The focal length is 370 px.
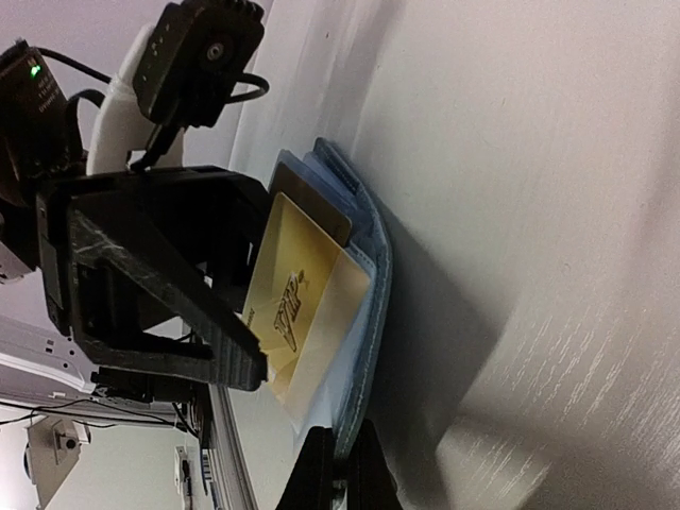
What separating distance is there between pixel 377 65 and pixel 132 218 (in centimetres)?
11.7

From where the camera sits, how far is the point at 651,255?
0.047m

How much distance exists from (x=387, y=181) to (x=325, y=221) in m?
0.027

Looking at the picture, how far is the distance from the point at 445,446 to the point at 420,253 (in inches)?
2.23

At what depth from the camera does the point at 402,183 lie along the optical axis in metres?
0.121

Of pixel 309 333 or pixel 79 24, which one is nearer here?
pixel 309 333

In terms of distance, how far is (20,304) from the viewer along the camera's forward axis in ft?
1.679

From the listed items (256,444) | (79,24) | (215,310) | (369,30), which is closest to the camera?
(215,310)

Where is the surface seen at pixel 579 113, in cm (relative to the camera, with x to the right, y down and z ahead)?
(5.2, -3.0, 6.1)

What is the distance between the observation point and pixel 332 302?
125 millimetres

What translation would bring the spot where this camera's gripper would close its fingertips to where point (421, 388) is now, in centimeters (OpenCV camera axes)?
(2.6, -1.4, 0.6)

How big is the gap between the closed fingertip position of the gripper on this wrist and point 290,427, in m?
0.108

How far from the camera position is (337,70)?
18.6 cm

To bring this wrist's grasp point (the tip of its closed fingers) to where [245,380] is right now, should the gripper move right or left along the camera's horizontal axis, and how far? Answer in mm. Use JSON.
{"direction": "left", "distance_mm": 24}

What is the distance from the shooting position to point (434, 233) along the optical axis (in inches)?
4.05

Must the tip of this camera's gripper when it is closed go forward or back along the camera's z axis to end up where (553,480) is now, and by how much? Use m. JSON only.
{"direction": "back", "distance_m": 0.038}

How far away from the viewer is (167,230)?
0.146 meters

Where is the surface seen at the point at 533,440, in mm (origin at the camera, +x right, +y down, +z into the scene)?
(43, 39, 63)

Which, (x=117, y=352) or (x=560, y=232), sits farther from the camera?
(x=117, y=352)

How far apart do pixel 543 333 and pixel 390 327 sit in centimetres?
5.7

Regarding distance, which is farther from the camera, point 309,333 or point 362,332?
point 309,333

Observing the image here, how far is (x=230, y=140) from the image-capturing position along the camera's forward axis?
54.1cm

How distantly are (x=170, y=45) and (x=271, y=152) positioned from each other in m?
0.190

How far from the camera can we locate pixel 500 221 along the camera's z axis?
0.266ft

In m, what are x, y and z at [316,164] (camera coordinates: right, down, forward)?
(-0.008, -0.043, 0.167)

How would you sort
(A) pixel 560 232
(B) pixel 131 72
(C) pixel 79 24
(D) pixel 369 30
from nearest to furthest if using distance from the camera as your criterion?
1. (A) pixel 560 232
2. (B) pixel 131 72
3. (D) pixel 369 30
4. (C) pixel 79 24

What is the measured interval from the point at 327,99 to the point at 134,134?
10.6 centimetres
